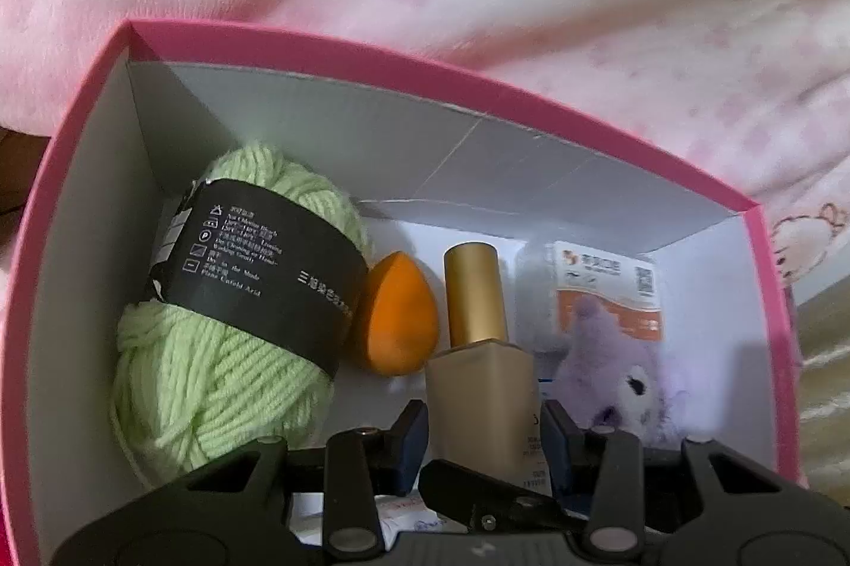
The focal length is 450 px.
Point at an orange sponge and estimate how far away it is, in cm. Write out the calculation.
Position in the image: (401, 321)
Endpoints: (381, 375), (417, 265)
Span in the image = sqrt((417 - 381)**2 + (375 - 265)**2) = 116 px
Real span ~ 4.7 cm
Depth = focal length * real span / span in the image = 450 * 4.7 / 116 = 18.2 cm
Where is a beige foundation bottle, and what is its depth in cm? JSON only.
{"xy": [485, 398], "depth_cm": 15.2}
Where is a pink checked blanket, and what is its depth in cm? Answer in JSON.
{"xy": [535, 18], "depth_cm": 12.9}
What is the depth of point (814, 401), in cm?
56.9
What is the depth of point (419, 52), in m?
0.130
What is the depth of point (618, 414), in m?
0.182
